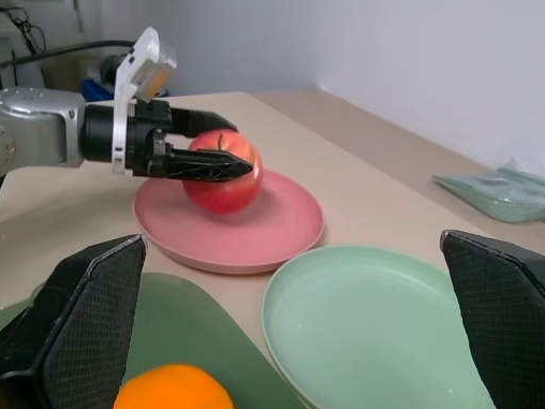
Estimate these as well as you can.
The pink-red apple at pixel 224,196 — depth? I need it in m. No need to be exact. 0.41 m
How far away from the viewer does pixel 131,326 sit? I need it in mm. 89 mm
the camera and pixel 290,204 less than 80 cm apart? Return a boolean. true
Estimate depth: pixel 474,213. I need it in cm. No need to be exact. 55 cm
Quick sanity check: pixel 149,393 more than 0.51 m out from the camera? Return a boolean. false
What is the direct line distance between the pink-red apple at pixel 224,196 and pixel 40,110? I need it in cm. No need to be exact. 18 cm
